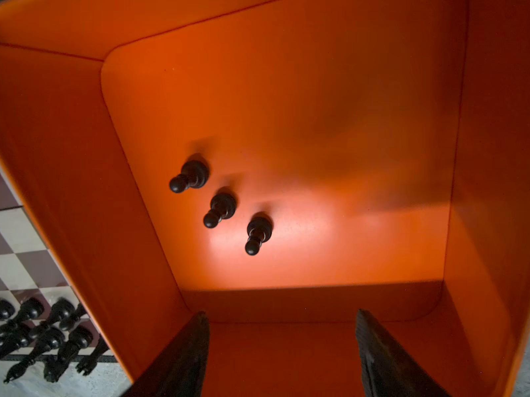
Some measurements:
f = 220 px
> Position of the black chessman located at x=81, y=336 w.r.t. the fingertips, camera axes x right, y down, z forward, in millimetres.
[-162, 57, 87]
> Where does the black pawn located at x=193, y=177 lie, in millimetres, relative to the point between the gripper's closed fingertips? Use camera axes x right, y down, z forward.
[-48, -60, 31]
